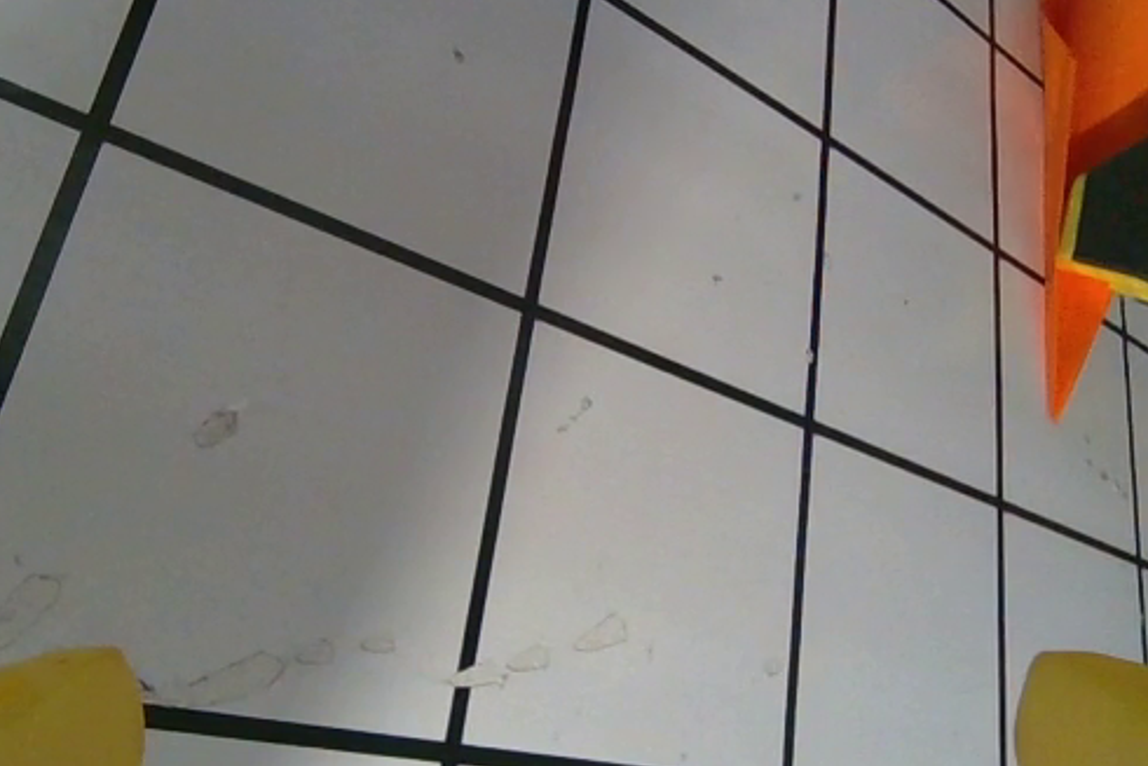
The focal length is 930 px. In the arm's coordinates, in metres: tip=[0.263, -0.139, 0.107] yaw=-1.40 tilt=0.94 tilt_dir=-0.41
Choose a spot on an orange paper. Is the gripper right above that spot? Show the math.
Orange paper: at (1107, 31)
Where the gripper would land: (252, 663)
Error right in the picture ≈ 0.331 m
Error up in the picture ≈ 0.251 m
Picture right, in the arm's axes = (cos(yaw), sin(yaw)) = (cos(-1.40), sin(-1.40)) = (0.170, -0.985)
Picture up, in the arm's axes = (-sin(yaw), cos(yaw)) = (0.985, 0.170)
Move = error right · picture right + error up · picture up = 0.331 · (0.170, -0.985) + 0.251 · (0.985, 0.170) = (0.304, -0.283) m
New position = tip + move = (0.263, -0.139) + (0.304, -0.283) = (0.567, -0.422) m
Length of the move = √(0.304² + (-0.283)²) = 0.415 m
Lined up (within 0.02 m)? 0.415 ≥ 0.02, so no
